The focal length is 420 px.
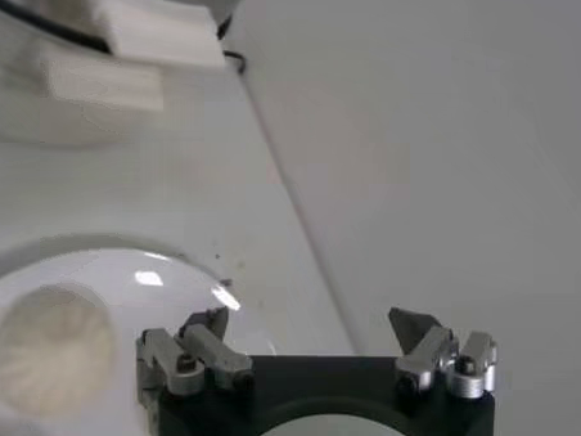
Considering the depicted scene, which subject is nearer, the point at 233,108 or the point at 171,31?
the point at 171,31

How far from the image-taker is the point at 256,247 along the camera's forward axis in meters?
0.483

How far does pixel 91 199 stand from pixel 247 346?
201 millimetres

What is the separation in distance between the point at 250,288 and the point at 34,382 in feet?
0.704

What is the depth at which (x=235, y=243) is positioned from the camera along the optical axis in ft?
1.528

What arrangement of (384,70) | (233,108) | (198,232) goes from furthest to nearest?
1. (233,108)
2. (384,70)
3. (198,232)

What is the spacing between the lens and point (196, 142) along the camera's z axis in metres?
0.485

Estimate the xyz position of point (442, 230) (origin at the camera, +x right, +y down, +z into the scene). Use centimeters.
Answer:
(17.0, 1.4, 47.0)

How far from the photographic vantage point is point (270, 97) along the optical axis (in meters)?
0.596

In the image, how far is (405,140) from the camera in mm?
483

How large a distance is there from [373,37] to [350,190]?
185mm

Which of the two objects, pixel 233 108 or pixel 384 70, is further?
pixel 233 108

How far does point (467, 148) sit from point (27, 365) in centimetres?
43.2

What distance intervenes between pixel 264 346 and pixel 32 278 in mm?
218

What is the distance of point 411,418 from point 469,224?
35.3 cm

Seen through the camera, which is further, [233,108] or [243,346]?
[233,108]

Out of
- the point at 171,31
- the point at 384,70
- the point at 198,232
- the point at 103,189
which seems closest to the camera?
the point at 171,31

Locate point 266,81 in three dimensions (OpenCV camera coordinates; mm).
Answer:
(-34, -195, 601)

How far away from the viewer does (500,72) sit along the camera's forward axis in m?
0.402

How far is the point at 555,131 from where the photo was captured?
1.241 feet

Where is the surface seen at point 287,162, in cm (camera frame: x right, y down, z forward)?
(-0.5, -7.5, 57.6)

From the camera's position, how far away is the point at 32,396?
0.295m

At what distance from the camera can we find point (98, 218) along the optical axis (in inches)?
14.94
